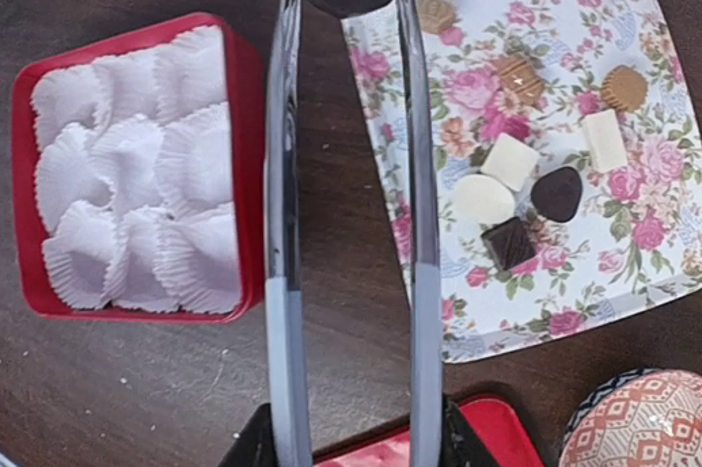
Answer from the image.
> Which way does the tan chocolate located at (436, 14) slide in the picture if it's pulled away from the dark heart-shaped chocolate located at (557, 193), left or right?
left
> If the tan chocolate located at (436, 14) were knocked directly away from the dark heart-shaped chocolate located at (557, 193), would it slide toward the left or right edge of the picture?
left
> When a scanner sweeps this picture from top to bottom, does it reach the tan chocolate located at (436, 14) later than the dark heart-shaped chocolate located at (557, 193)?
no
